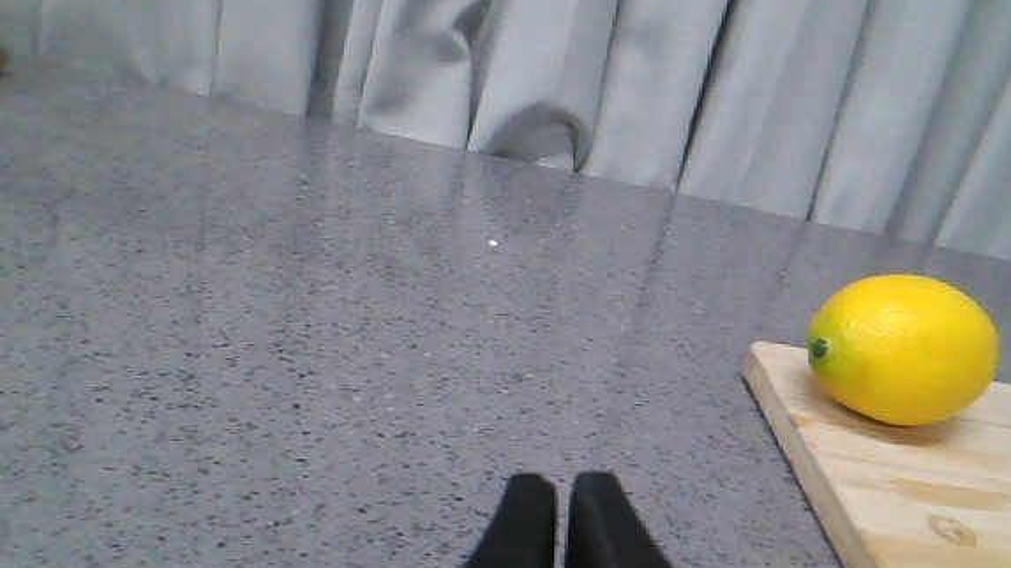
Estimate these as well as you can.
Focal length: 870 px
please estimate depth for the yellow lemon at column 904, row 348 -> 357mm
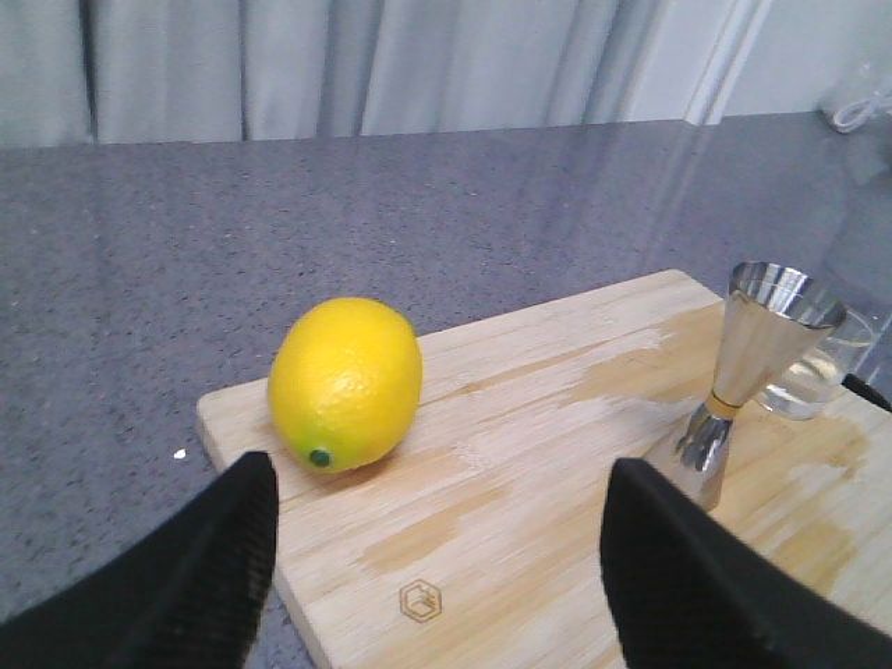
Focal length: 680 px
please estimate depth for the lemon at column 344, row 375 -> 276mm
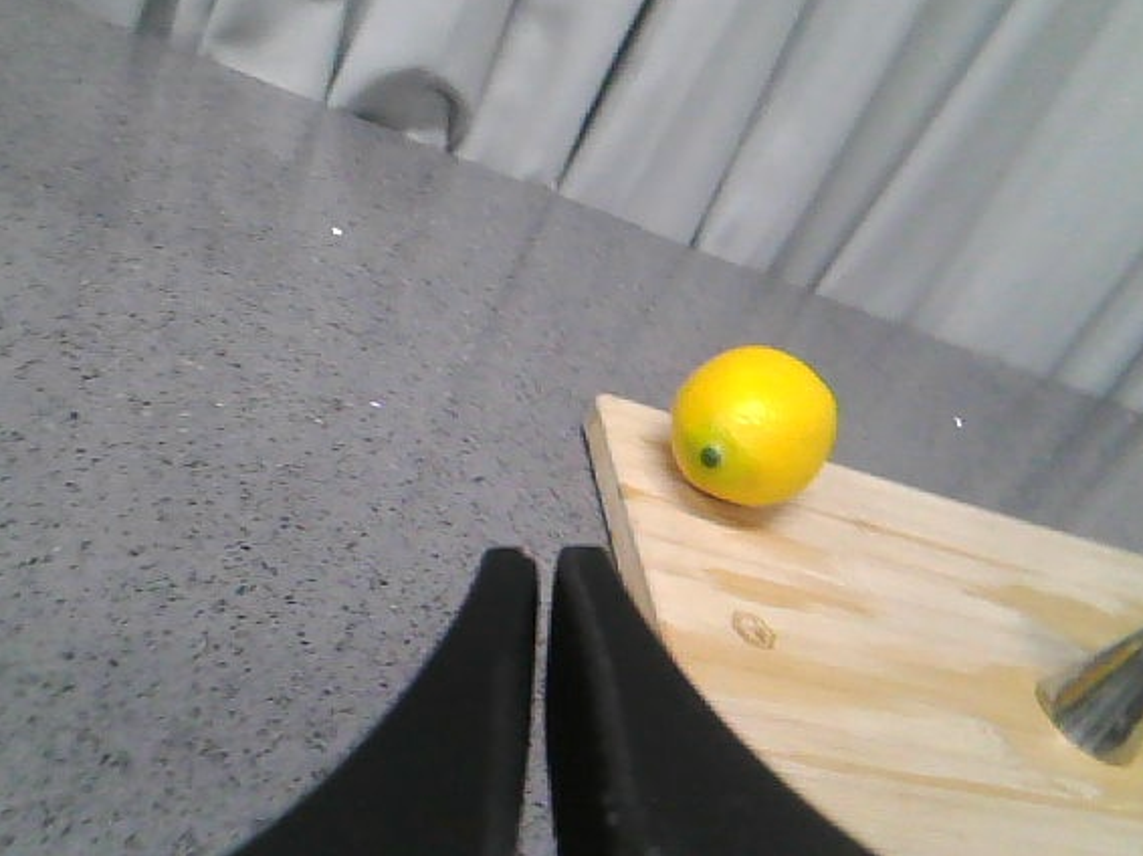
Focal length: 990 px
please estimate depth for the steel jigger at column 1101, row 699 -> 383mm
